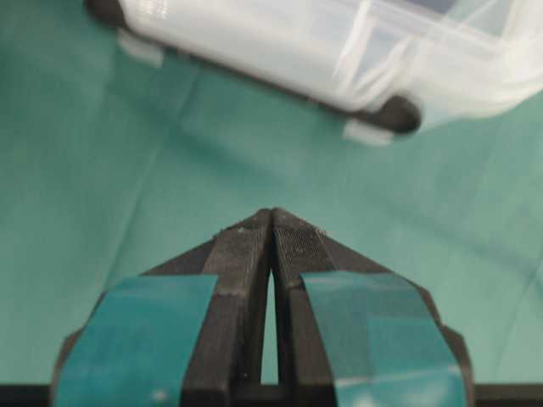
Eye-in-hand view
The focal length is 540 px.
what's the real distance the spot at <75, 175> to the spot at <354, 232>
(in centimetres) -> 17.4 cm
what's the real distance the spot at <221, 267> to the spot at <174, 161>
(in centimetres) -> 23.9 cm
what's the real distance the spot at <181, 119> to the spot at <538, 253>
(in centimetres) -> 24.0 cm
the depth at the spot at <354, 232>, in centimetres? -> 33.5 cm
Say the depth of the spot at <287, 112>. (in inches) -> 13.1 in
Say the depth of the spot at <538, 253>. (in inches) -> 13.4 in
